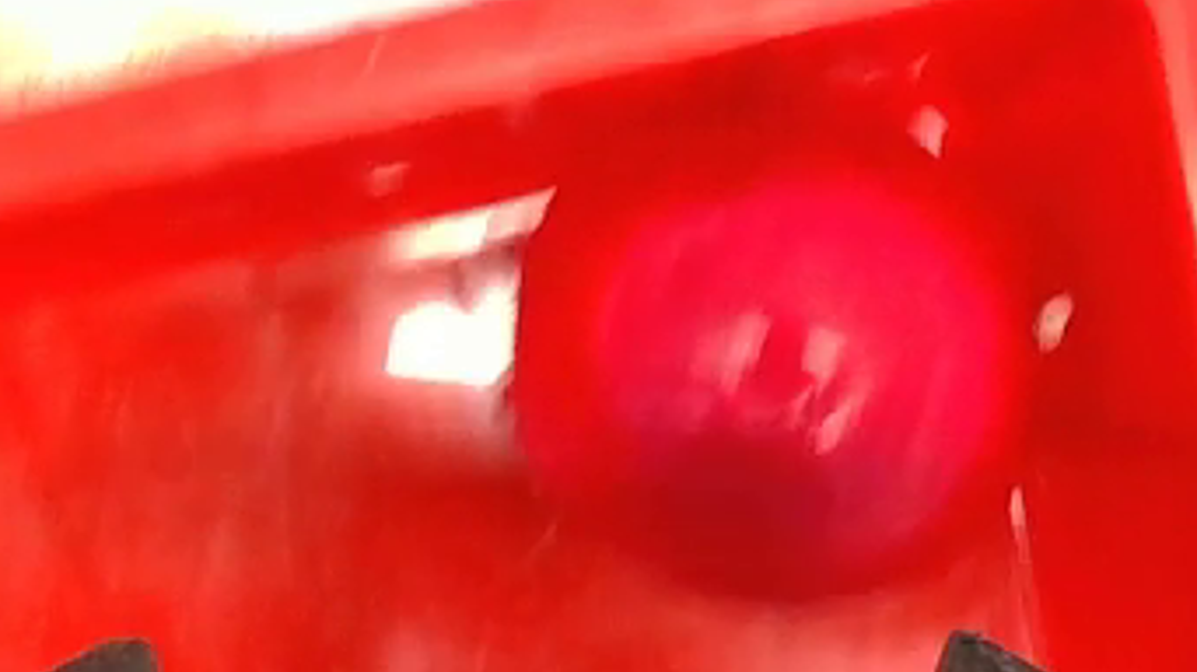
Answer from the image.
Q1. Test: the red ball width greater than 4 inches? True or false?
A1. false

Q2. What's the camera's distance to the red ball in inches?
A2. 6.8

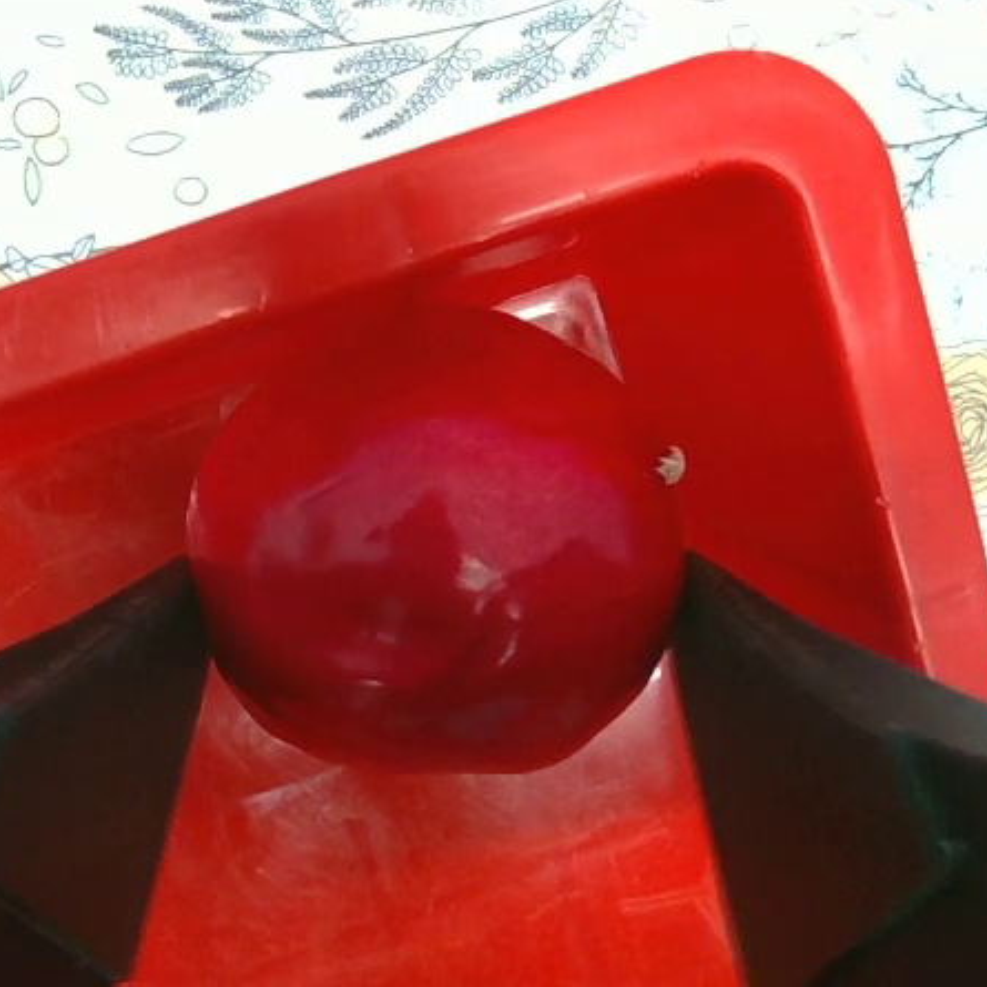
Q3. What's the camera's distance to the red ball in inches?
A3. 4.2

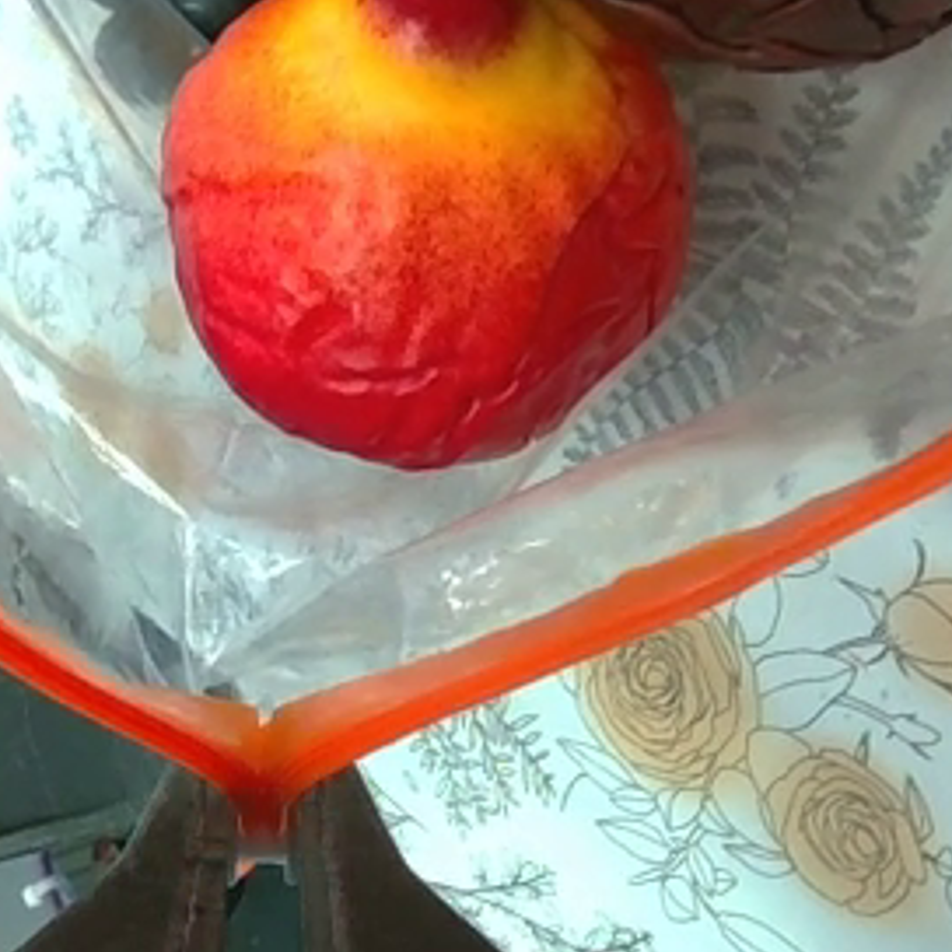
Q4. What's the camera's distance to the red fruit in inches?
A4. 5.5

